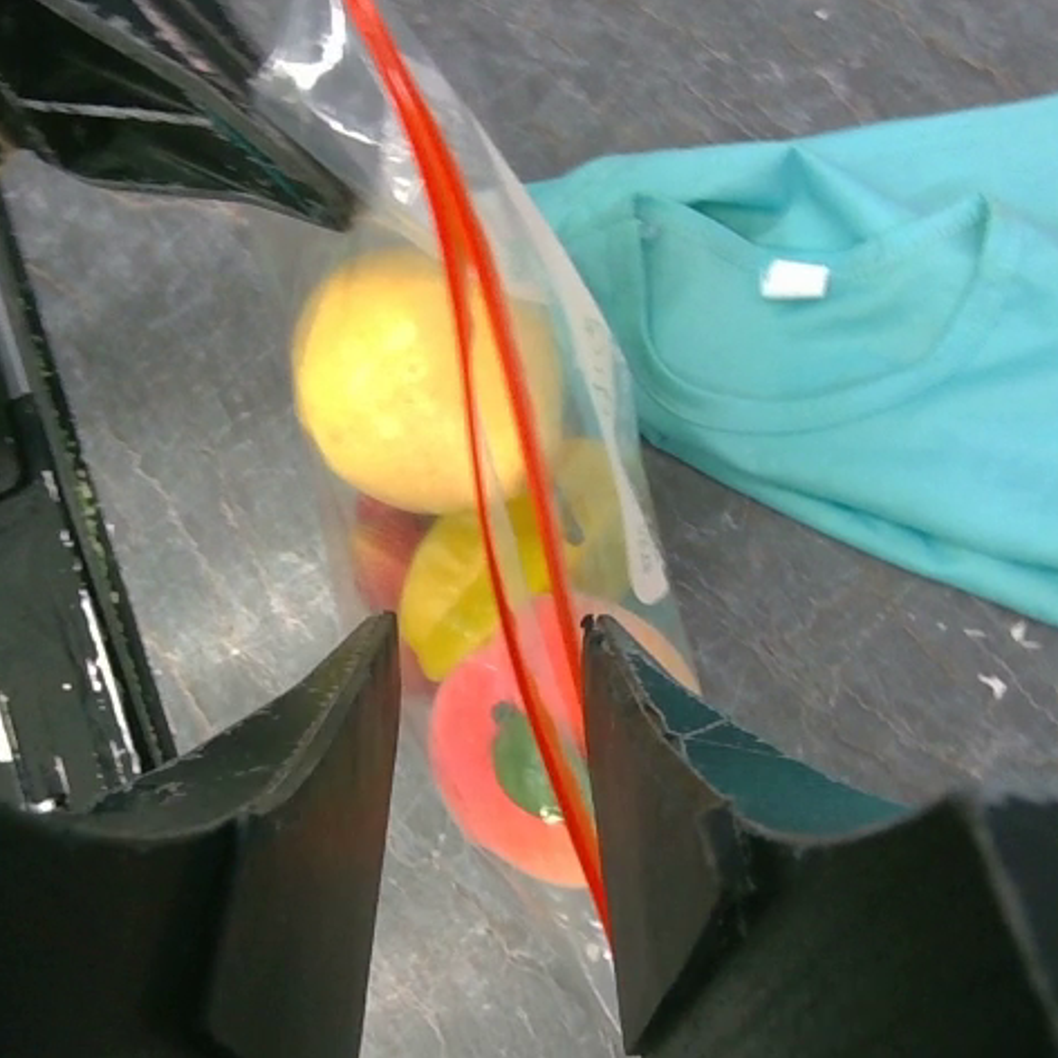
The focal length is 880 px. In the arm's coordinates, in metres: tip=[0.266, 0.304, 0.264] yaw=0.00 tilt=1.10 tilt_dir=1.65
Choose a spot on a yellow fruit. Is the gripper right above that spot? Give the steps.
Yellow fruit: pixel (377, 357)
Where the gripper would land: (579, 676)
Offset right in the picture ≈ -0.039 m
Offset up in the picture ≈ 0.075 m
Picture right, in the arm's axes = (cos(yaw), sin(yaw)) = (cos(0.00), sin(0.00)) = (1.000, 0.000)
Picture up, in the arm's axes = (-sin(yaw), cos(yaw)) = (0.000, 1.000)
Move = offset right × picture right + offset up × picture up = -0.039 × (1.000, 0.000) + 0.075 × (0.000, 1.000) = (-0.039, 0.075) m
Target = tip + move = (0.266, 0.304) + (-0.039, 0.075) = (0.227, 0.379) m
Length of the move = √((-0.039)² + 0.075²) = 0.085 m
Lined up (within 0.02 m)? 0.085 ≥ 0.02, so no
